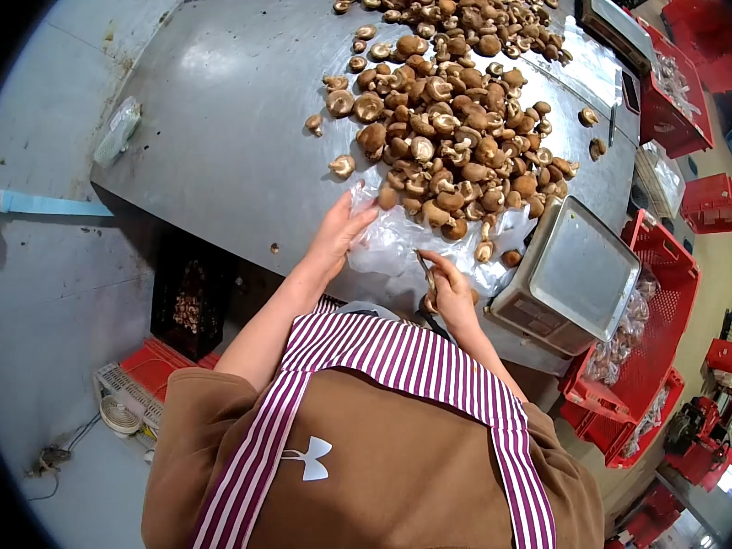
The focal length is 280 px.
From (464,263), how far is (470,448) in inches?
16.97

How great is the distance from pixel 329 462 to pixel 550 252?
546mm

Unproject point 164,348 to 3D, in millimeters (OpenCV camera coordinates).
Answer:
(-1140, 408, 1238)

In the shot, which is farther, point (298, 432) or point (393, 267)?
point (393, 267)

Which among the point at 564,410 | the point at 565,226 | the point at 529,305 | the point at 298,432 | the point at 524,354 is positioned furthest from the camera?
the point at 564,410

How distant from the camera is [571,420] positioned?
120.6 centimetres

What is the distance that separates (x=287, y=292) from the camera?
1.273ft

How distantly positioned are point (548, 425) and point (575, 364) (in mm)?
473

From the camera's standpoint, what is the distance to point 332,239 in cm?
39.9

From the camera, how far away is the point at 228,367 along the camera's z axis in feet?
1.15

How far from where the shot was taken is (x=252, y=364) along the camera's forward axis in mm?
353

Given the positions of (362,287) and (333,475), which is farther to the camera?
(362,287)

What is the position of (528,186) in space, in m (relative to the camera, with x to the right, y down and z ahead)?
(0.355, -0.197, 0.523)

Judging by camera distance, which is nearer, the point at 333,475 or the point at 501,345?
the point at 333,475

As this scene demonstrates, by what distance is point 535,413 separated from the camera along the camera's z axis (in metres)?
0.33

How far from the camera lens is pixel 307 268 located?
397mm

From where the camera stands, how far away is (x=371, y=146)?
513 mm

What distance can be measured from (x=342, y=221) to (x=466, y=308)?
0.23m

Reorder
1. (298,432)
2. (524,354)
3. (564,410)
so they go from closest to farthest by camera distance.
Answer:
(298,432) < (524,354) < (564,410)

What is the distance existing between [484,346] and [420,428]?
0.23 m

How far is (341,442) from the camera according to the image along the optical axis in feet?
0.64

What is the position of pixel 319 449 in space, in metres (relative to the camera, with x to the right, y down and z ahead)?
(-0.039, 0.135, 0.186)

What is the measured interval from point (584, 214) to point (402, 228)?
1.371ft
